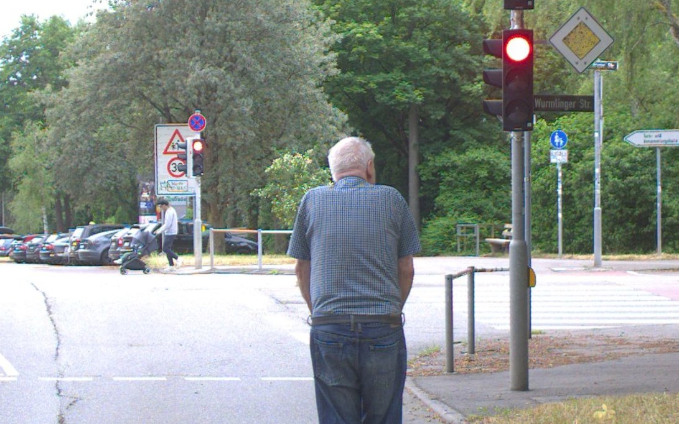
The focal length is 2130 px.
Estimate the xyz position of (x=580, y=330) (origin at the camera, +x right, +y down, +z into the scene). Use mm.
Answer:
(3197, 1554, 28190)

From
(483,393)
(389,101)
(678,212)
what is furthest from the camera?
(389,101)

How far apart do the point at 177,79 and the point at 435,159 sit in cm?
1332

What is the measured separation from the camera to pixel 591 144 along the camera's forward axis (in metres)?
52.6

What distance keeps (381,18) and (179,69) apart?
1050 centimetres

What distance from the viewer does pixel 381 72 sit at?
67923 millimetres

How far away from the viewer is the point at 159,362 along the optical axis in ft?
72.9

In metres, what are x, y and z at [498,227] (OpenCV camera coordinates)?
(4.88, 0.47, 65.46)

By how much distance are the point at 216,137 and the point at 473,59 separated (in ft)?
38.0

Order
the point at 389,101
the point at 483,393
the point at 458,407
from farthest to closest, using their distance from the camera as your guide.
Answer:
1. the point at 389,101
2. the point at 483,393
3. the point at 458,407

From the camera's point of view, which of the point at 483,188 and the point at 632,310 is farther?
the point at 483,188

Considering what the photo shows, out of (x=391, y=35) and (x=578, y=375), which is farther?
(x=391, y=35)

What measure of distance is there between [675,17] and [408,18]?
1359 centimetres

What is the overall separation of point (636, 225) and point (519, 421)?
35.9 m

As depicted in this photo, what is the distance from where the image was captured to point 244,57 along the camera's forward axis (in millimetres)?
60108

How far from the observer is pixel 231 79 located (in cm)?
5629

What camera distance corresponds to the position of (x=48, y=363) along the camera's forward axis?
22.1 m

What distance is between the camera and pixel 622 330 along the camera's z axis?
27877 millimetres

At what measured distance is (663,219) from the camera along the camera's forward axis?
51.1 meters

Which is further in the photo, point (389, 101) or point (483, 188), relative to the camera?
point (389, 101)

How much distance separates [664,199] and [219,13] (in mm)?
14815

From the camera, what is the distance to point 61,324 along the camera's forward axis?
2771cm

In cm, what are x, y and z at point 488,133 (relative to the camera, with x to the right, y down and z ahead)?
(475, -248, 6788)
